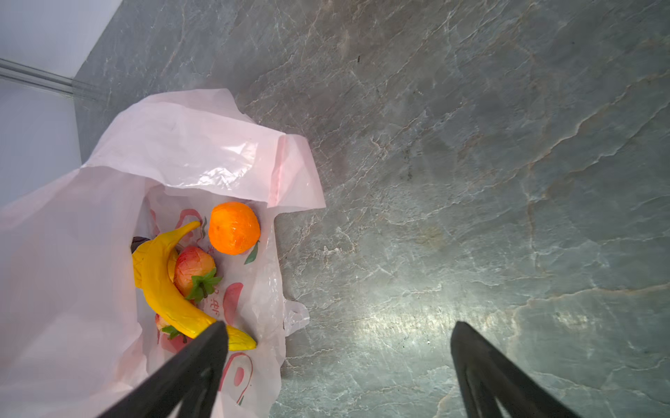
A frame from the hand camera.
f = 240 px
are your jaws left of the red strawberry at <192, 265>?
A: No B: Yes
A
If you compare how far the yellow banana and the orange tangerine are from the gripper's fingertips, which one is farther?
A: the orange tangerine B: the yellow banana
B
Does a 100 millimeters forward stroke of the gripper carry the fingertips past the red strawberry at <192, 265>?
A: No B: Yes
A
